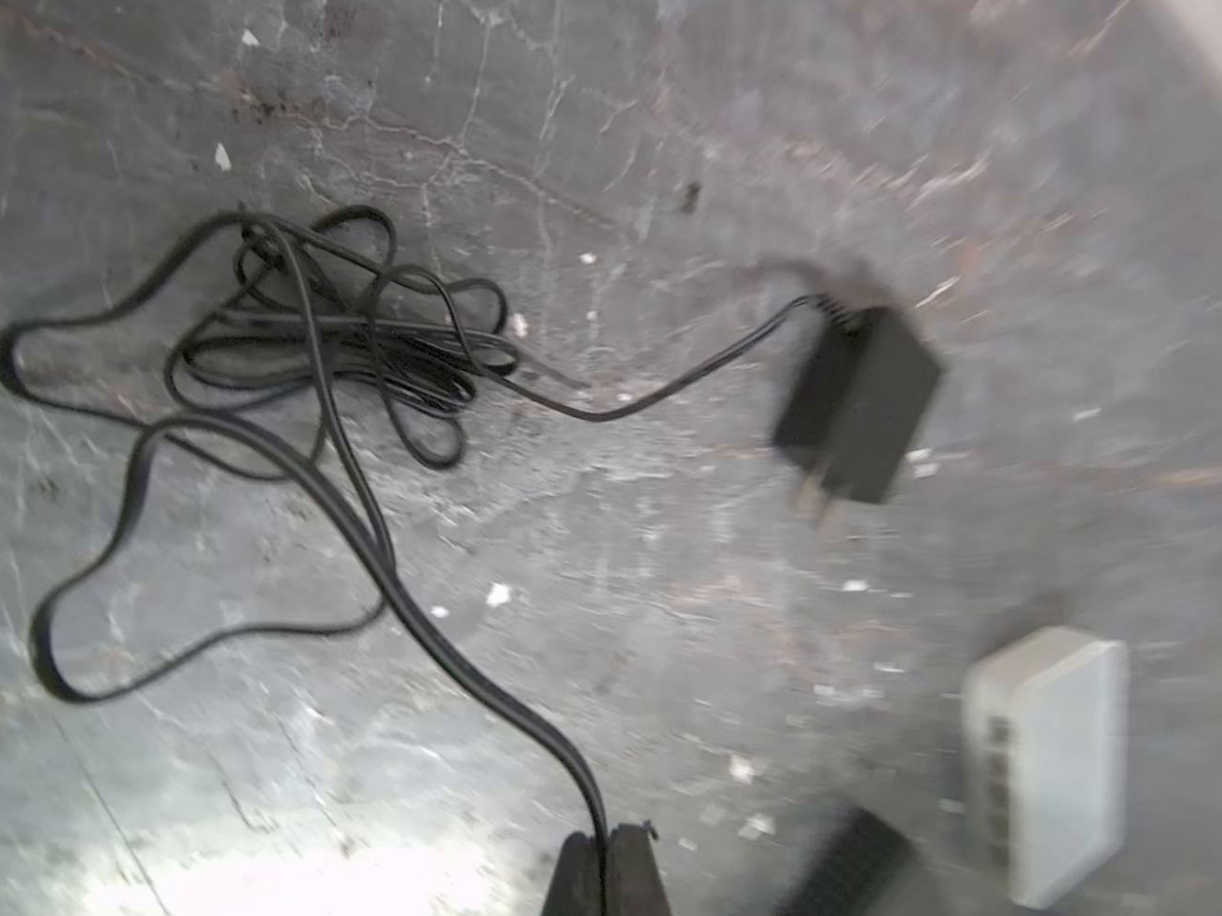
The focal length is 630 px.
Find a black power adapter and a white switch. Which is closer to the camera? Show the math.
Black power adapter: pixel (856, 404), depth ≈ 19.0 cm
White switch: pixel (1052, 758), depth ≈ 27.0 cm
Comparison: 19.0 < 27.0
Closer to the camera: black power adapter
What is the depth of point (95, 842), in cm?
14.2
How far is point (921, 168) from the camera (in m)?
0.224
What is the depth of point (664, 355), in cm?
18.9
